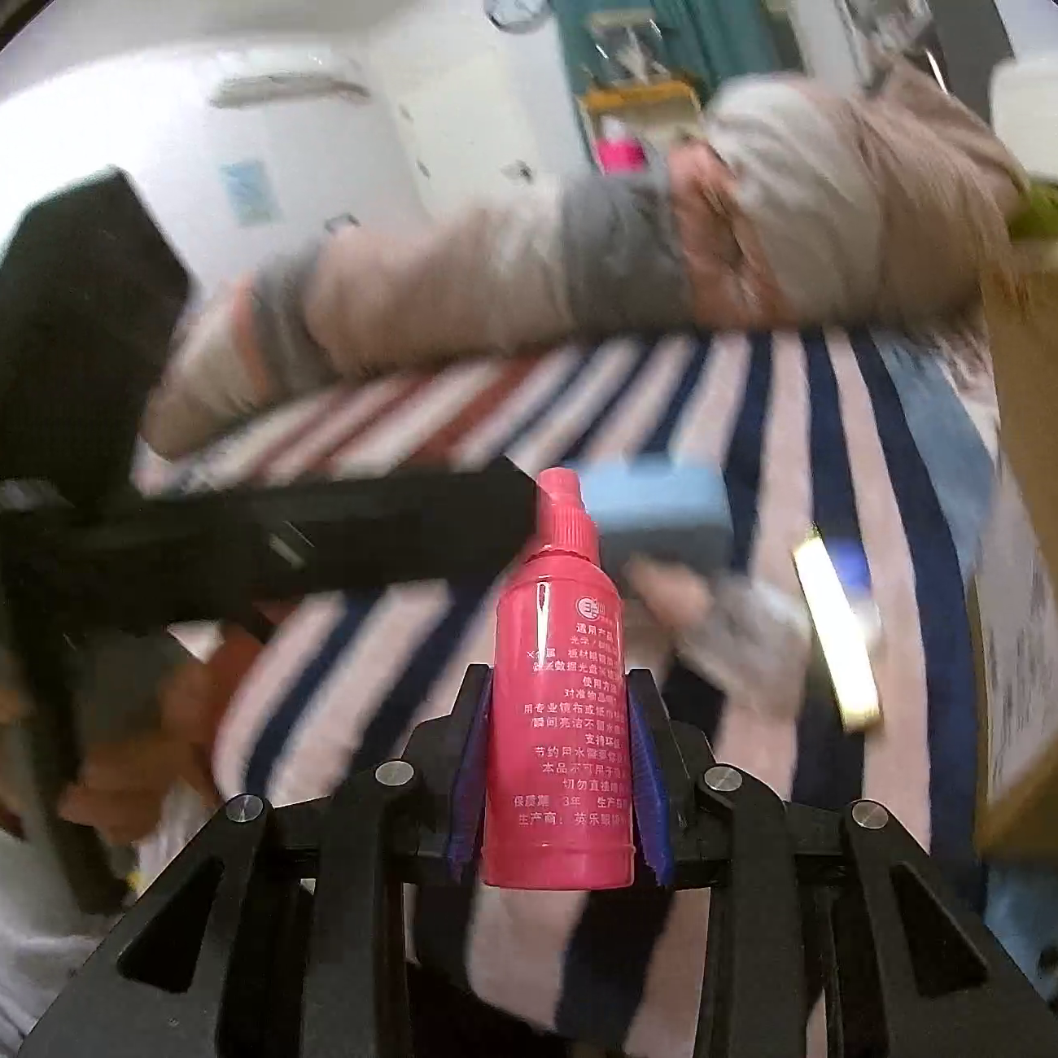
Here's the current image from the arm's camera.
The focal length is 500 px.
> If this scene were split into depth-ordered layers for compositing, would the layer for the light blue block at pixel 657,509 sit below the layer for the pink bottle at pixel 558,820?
yes
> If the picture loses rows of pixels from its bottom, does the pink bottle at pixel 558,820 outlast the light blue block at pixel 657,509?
no
